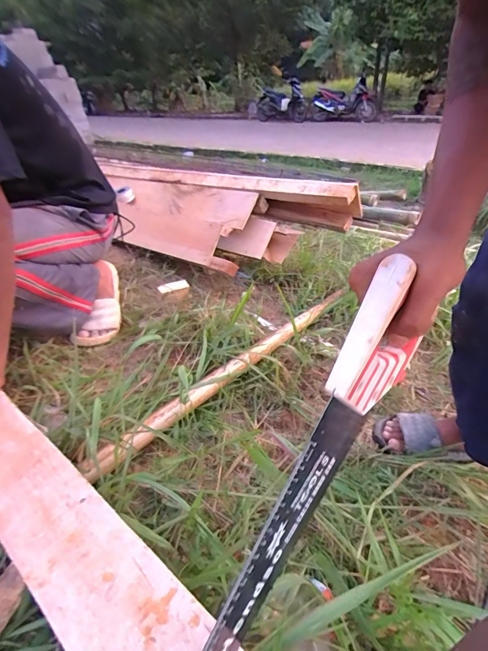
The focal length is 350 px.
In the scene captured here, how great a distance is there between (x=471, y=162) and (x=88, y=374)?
793mm

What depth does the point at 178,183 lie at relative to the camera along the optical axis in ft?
4.678

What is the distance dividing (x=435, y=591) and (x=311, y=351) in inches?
20.86

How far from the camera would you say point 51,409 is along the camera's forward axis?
0.670 m

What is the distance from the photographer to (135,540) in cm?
38.2

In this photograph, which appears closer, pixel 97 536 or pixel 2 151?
pixel 97 536

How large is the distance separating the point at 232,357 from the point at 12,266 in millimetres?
474

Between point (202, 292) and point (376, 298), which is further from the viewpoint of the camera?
point (202, 292)

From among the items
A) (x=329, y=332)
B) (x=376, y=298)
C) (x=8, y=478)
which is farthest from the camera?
(x=329, y=332)

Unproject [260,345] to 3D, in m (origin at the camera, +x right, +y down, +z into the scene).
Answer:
(0.042, 0.051, 0.900)

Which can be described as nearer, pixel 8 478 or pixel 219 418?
pixel 8 478

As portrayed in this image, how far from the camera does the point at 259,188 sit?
4.123ft

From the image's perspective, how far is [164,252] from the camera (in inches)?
49.09

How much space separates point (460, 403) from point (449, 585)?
287mm

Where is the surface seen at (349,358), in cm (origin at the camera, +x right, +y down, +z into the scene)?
(8.2, 2.5, 27.3)

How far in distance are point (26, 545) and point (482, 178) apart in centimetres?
59.7

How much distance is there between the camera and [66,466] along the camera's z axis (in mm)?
469

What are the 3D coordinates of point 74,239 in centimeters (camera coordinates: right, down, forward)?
(-37.7, -19.0, 78.1)

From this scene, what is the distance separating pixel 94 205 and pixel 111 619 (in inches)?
29.27

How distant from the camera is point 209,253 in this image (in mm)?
1178

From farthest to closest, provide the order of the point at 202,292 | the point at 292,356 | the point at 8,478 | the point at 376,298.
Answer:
the point at 202,292
the point at 292,356
the point at 8,478
the point at 376,298

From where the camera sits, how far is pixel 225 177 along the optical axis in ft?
4.461

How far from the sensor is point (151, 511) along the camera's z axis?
55.0cm
